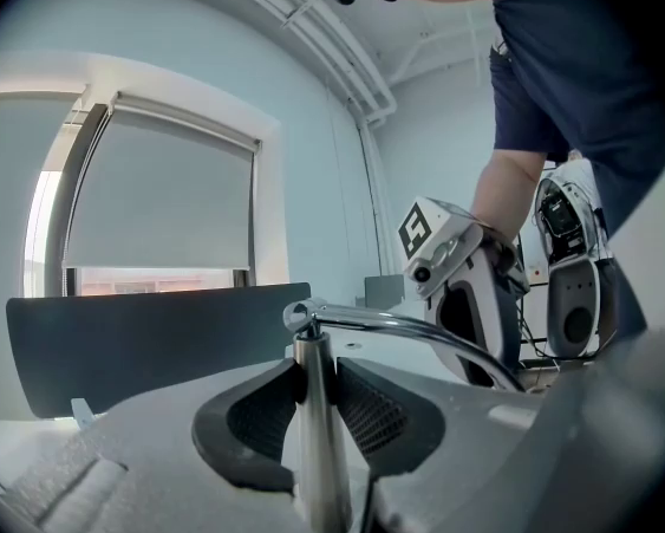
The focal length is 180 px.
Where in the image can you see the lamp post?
(320,435)

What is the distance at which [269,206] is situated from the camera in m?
0.755

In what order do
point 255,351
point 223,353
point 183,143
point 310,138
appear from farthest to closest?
point 310,138, point 183,143, point 255,351, point 223,353

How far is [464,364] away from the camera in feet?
0.394

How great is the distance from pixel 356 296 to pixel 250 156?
1.029 m

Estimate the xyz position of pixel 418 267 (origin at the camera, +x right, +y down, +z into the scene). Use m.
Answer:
(0.095, 0.001, 0.187)

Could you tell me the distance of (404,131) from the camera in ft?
5.586

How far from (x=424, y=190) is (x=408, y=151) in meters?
0.502

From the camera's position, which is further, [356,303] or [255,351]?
[356,303]

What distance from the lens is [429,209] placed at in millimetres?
179

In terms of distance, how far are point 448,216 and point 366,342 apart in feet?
2.214

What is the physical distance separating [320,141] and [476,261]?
123.0cm

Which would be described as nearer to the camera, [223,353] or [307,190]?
[223,353]

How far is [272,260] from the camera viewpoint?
0.735 metres

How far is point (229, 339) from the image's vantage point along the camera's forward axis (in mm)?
395

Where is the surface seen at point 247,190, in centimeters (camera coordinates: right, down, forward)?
(-42.2, -38.5, 80.4)

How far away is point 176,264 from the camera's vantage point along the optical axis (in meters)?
0.521

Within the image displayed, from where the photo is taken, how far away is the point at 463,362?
12.1 centimetres
